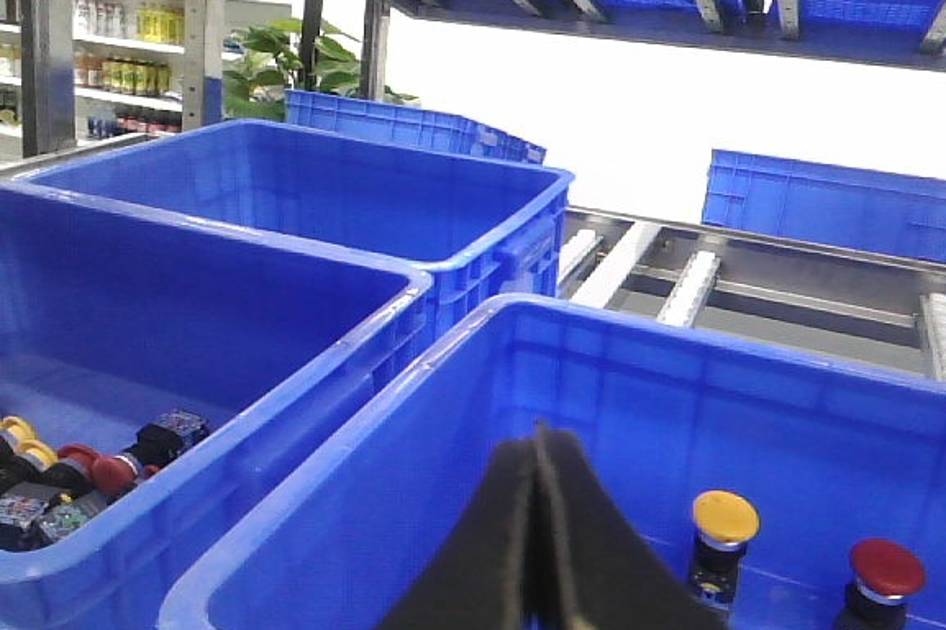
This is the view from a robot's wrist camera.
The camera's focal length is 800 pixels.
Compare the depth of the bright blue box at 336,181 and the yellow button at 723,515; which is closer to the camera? the yellow button
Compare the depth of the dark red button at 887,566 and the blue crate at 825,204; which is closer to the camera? the dark red button
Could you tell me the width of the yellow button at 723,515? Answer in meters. ~0.035 meters
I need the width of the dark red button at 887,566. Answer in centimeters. ~3.5 centimeters
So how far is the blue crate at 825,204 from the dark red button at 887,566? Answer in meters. ~0.714 meters
